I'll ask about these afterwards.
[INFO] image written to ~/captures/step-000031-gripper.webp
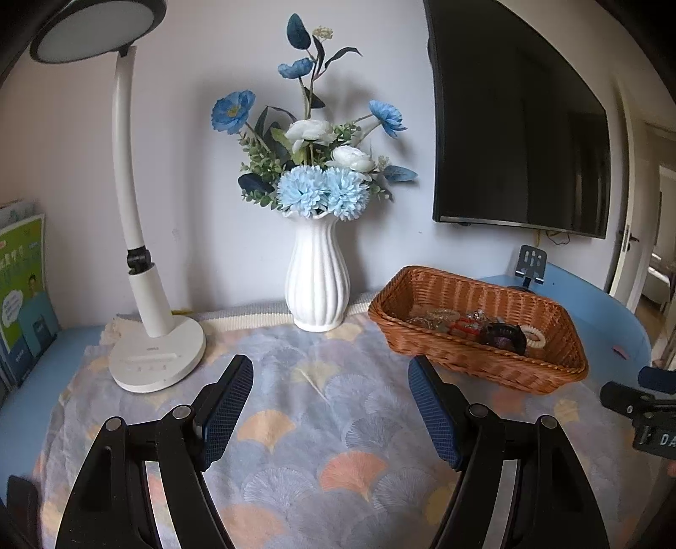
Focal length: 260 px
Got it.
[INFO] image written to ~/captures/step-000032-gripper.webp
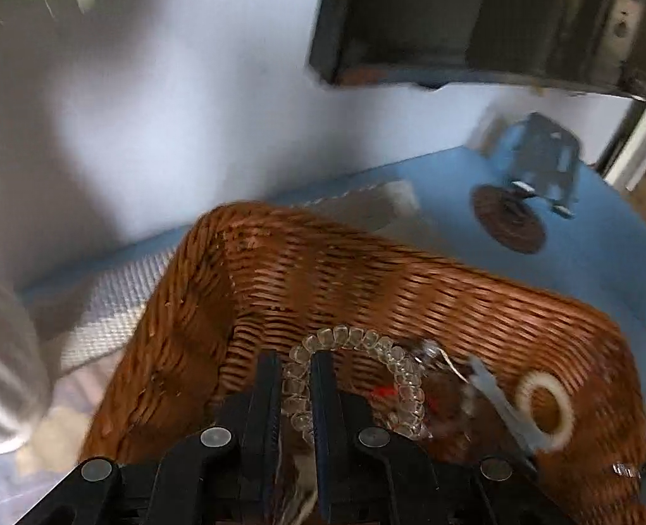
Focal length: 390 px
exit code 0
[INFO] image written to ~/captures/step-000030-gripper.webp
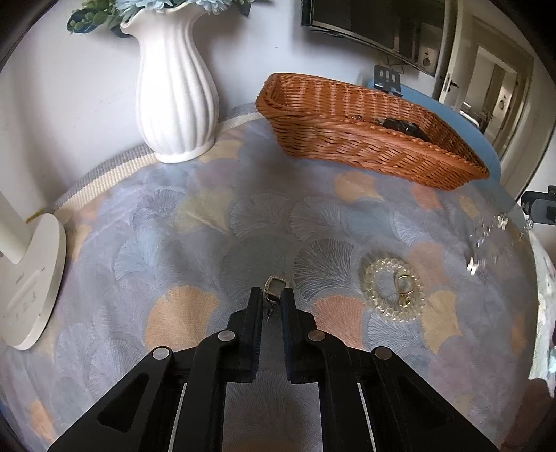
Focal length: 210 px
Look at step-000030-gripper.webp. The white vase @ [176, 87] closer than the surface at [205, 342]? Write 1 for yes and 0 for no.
0
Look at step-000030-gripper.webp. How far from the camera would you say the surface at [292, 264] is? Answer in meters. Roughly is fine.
0.15
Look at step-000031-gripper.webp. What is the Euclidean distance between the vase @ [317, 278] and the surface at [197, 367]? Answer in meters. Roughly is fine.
0.20
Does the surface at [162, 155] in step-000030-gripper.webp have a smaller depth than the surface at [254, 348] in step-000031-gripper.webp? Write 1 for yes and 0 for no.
1
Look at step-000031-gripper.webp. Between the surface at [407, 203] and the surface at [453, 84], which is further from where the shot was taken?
surface at [407, 203]
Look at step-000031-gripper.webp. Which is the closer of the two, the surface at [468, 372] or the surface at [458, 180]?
surface at [468, 372]
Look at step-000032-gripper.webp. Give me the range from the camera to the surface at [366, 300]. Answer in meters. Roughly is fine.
0.22
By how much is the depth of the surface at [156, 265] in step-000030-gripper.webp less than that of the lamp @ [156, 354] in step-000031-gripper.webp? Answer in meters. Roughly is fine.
0.15
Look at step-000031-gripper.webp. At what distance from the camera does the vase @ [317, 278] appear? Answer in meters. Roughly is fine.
0.33
